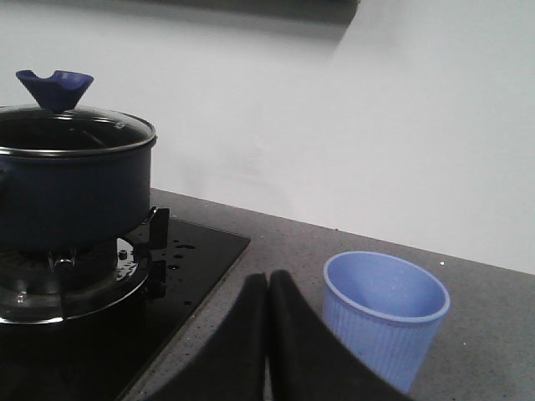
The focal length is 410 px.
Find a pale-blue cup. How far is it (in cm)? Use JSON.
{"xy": [384, 317], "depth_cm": 23.9}
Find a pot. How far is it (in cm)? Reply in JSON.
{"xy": [71, 188], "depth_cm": 31.8}
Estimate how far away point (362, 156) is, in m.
0.579
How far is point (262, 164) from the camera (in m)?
0.621
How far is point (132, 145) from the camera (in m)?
0.350
